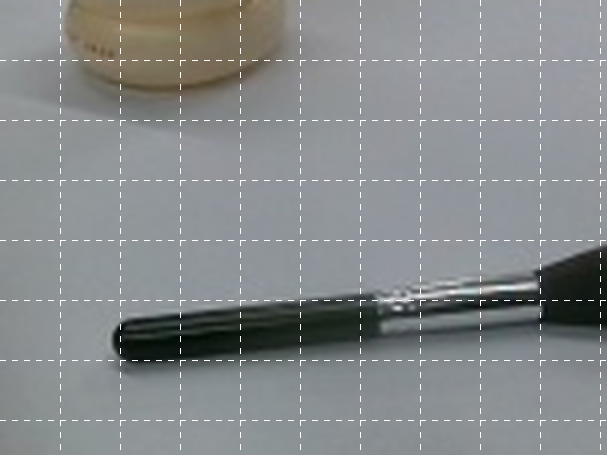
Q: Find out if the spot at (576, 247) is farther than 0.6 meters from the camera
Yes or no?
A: no
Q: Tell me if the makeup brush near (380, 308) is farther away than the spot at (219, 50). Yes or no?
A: no
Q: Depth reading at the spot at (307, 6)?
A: ~0.455 meters
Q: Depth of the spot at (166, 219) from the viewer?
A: ~0.302 meters
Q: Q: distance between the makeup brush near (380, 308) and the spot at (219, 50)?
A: ~0.169 meters
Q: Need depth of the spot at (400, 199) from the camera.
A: ~0.307 meters
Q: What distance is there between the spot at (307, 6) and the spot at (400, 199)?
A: ~0.185 meters
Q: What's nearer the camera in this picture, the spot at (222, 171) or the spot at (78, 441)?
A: the spot at (78, 441)
